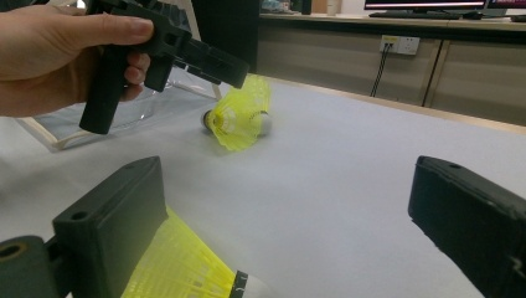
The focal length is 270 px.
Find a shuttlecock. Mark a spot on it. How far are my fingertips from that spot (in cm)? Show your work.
Where the fingertips would meet: pixel (284, 164), depth ≈ 11.2 cm
Shuttlecock: pixel (238, 122), depth ≈ 33.8 cm
Ahead = object depth − fingertip depth = 33.8 − 11.2 = 22.6 cm
Right of the fingertips ≈ -3.9 cm
Down from the fingertips ≈ -3.9 cm
Distance = √(ahead² + right² + down²) = √(22.6² + (-3.9)² + (-3.9)²) = 23.3 cm
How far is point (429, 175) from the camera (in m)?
0.08
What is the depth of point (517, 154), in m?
0.30
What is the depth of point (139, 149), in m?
0.31
